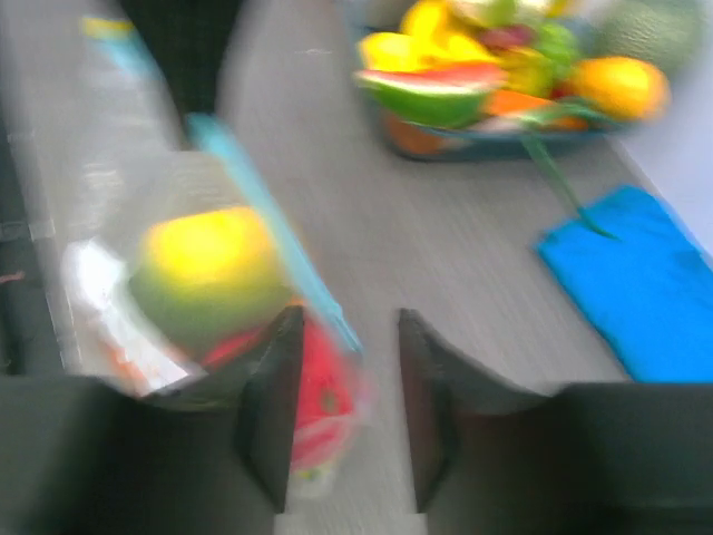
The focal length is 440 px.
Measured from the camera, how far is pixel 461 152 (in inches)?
19.45

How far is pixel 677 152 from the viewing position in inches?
21.71

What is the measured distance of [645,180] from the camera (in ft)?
1.940

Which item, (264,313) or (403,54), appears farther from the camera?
(403,54)

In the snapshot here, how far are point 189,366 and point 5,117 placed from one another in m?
0.366

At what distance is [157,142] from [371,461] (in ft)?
1.179

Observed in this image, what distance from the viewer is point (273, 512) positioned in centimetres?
9.6

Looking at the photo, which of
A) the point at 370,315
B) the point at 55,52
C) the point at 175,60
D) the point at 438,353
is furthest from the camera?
the point at 55,52

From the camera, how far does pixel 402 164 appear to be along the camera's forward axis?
19.51 inches

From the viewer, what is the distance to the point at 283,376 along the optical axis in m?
0.106

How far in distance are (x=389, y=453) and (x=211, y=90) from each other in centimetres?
30.1

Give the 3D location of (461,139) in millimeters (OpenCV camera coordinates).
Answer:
(111, -136, 465)

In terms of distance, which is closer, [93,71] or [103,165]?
[103,165]

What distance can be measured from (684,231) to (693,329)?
0.126m

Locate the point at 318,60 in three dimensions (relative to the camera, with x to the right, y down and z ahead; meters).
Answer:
(-0.050, -0.256, 0.540)

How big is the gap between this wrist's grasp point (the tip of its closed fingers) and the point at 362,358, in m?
0.240

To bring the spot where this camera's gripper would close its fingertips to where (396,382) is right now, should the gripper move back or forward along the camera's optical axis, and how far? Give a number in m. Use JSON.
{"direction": "forward", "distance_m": 0.229}

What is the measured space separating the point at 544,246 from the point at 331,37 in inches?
14.84

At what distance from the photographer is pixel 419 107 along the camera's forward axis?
39.4 cm

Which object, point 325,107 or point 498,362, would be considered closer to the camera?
point 498,362

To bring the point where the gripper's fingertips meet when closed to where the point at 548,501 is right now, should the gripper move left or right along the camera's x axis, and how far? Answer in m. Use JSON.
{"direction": "right", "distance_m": 0.021}

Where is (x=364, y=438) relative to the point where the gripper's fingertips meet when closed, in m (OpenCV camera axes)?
(0.008, 0.120, 0.202)

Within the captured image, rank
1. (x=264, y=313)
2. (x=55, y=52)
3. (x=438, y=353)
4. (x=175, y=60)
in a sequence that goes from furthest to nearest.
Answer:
(x=55, y=52) → (x=264, y=313) → (x=175, y=60) → (x=438, y=353)

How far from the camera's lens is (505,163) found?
0.537 meters

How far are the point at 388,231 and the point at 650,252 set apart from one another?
30.8 centimetres

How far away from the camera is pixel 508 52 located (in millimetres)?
455

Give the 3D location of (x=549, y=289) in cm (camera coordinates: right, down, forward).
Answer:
(20.5, 2.4, 46.5)
